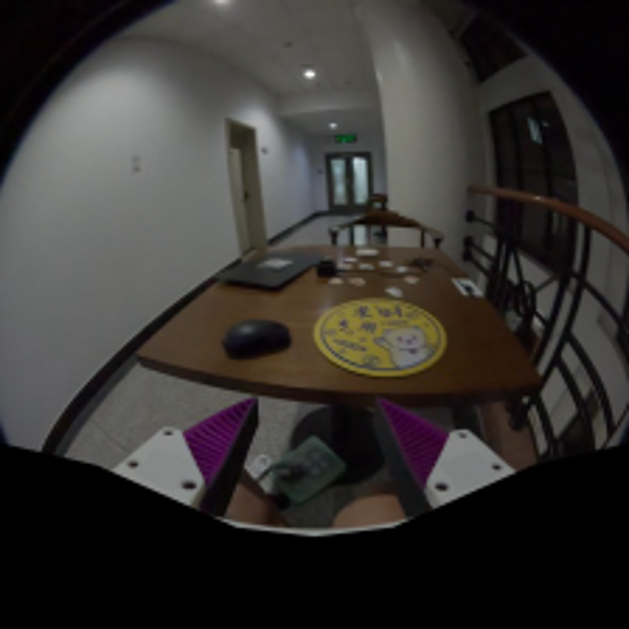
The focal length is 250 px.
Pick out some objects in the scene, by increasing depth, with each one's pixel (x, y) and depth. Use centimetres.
black computer mouse: [248, 338]; 36.3 cm
round yellow mouse pad: [377, 335]; 38.8 cm
black laptop: [273, 270]; 67.0 cm
small white piece: [256, 467]; 86.5 cm
wooden chair: [369, 220]; 147.7 cm

